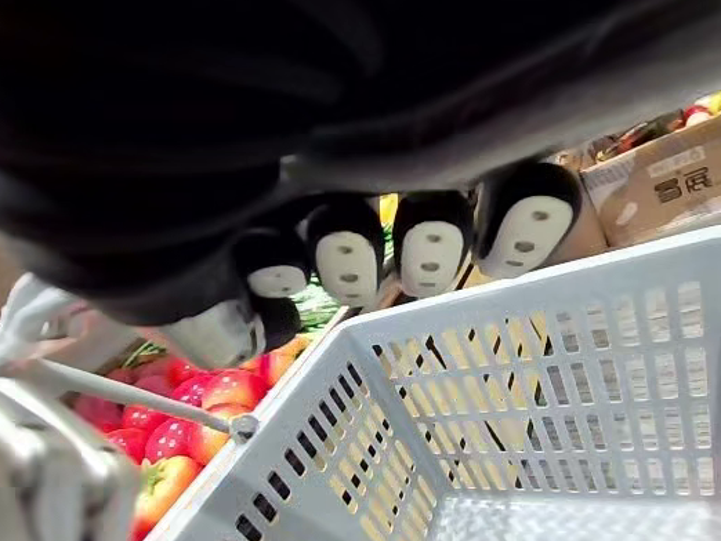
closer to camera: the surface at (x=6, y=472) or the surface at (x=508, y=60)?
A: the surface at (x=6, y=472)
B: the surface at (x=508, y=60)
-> B
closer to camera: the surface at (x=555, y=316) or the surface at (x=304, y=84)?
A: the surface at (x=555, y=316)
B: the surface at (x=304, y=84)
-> B
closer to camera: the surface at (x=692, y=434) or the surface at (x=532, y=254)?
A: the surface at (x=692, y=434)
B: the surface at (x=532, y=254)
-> B
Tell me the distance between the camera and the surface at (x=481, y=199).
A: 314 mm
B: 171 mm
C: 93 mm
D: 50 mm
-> C
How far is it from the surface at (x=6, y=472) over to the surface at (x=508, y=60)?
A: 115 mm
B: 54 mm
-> A
